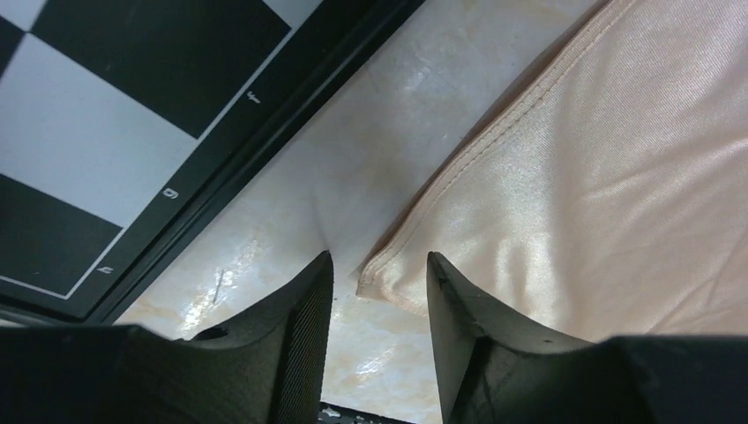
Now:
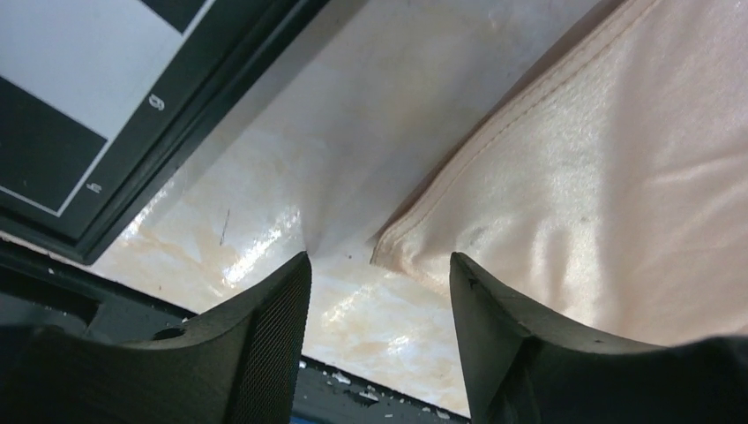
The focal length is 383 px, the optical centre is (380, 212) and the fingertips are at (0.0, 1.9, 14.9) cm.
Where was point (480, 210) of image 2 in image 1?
[449, 236]
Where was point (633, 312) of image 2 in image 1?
[584, 310]
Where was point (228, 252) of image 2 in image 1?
[221, 308]
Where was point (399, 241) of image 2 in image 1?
[379, 271]
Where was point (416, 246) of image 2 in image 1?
[395, 274]
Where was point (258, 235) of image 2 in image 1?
[251, 290]
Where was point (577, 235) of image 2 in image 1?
[532, 249]
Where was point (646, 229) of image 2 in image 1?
[587, 237]
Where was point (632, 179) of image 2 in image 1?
[570, 199]
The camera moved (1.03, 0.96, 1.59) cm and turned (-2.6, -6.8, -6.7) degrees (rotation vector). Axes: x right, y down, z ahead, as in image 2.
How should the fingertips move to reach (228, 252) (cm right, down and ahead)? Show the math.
Same point in image 1: (221, 308)
Lens distortion: small
With the camera's turn undone = (221, 308) rotated by (2.6, 6.8, 6.7) degrees = (265, 271)
Shift in x = 265 - 228 = 37 px
Pixels from centre = 265 - 380 = -115 px
Depth = (focal length × move right - pixels from centre × move ahead) / shift = (383 × 1.03 - (-115) × 1.59) / 37 = (394.49 - (-182.85)) / 37 = 577.34 / 37 = 15.6 cm
Right of the camera = (x - centre x) × depth / focal length = (228 - 380) × 15.6 / 383 = -6.2 cm
Down from the camera = (y - centre y) × depth / focal length = (252 - 212) × 15.6 / 383 = 1.6 cm
From the fingertips = (right, down, depth) - fingertips = (-6.2, 1.6, 15.6) - (0.0, 1.9, 14.9) = (-6.2, -0.3, 0.7) cm
Would closing now pinch that exact spot? no
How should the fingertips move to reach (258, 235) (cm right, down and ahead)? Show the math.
Same point in image 1: (251, 290)
Lens distortion: small
With the camera's turn undone = (251, 290) rotated by (2.6, 6.8, 6.7) degrees = (294, 258)
Shift in x = 294 - 258 = 36 px
Pixels from centre = 294 - 380 = -86 px
Depth = (focal length × move right - pixels from centre × move ahead) / shift = (383 × 1.03 - (-86) × 1.59) / 36 = (394.49 - (-136.74)) / 36 = 531.23 / 36 = 14.8 cm
Right of the camera = (x - centre x) × depth / focal length = (258 - 380) × 14.8 / 383 = -4.7 cm
Down from the camera = (y - centre y) × depth / focal length = (235 - 212) × 14.8 / 383 = 0.9 cm
From the fingertips = (right, down, depth) - fingertips = (-4.7, 0.9, 14.8) - (0.0, 1.9, 14.9) = (-4.7, -1.0, -0.1) cm
Would closing now pinch that exact spot? maybe
